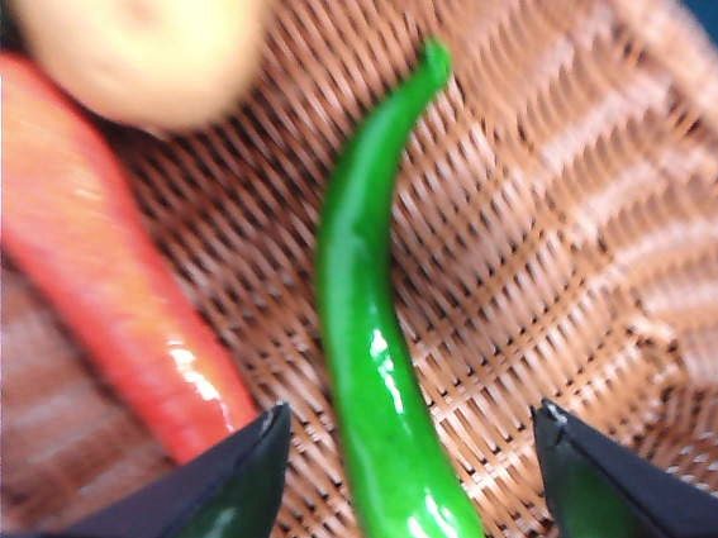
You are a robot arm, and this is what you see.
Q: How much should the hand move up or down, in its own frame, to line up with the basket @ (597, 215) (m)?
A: 0.036 metres up
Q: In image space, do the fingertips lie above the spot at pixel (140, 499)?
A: yes
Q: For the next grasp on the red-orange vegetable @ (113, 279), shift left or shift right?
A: left
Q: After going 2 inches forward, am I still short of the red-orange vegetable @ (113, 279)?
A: no
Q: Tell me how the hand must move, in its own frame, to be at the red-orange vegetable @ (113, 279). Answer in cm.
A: 7.6 centimetres left, then 2.6 centimetres up, then 2.5 centimetres forward
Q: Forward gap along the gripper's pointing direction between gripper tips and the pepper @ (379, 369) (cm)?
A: 2.1 centimetres
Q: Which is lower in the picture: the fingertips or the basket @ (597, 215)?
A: the fingertips
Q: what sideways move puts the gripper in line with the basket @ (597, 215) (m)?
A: 0.055 metres right
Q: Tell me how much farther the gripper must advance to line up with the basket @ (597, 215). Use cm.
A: 5.6 centimetres
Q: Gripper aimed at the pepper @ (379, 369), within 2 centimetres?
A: yes
